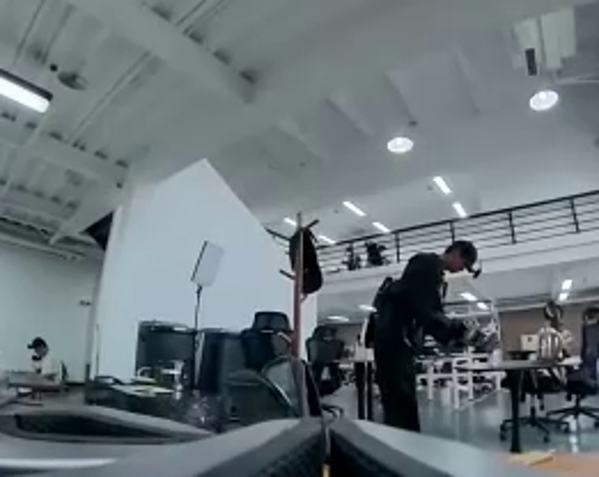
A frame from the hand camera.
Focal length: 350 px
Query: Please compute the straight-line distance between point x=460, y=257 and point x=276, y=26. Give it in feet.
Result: 5.9
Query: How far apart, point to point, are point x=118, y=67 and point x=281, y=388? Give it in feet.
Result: 7.6
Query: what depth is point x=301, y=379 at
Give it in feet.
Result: 3.9
